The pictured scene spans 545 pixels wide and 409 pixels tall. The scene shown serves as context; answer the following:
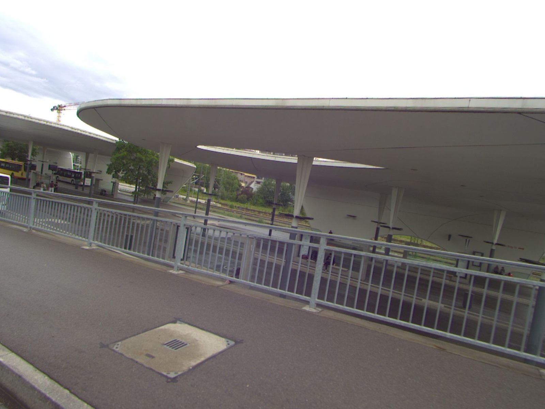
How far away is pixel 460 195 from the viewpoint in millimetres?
21894

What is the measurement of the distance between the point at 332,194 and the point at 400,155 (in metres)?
34.9

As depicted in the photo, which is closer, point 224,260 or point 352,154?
point 224,260

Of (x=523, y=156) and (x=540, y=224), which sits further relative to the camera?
(x=540, y=224)

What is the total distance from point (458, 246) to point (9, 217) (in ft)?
139

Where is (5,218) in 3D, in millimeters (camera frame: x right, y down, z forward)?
(-7161, 358, 8709)

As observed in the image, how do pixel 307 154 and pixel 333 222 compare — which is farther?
pixel 333 222

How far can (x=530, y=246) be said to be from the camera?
3665 cm

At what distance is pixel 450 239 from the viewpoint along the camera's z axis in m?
39.9

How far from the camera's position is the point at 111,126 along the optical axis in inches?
726

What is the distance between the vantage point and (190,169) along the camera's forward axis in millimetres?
58485

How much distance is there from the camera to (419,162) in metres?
12.3

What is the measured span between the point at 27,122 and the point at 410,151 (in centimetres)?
2979

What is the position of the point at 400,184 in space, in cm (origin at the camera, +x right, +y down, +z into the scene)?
(821, -124, 2201)

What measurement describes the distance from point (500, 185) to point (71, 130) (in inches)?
1245

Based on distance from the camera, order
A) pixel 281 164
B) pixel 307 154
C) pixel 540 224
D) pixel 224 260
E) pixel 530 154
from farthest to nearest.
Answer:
pixel 540 224 > pixel 281 164 > pixel 307 154 > pixel 530 154 > pixel 224 260

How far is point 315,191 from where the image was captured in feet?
156

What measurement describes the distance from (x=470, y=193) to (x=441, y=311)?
6.76 meters

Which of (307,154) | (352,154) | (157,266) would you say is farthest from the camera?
(157,266)

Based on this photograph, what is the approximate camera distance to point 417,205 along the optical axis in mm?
41352

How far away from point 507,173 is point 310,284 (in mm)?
12063

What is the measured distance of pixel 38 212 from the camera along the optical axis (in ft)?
25.9

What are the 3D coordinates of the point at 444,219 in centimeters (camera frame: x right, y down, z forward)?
(2022, 170, 4044)
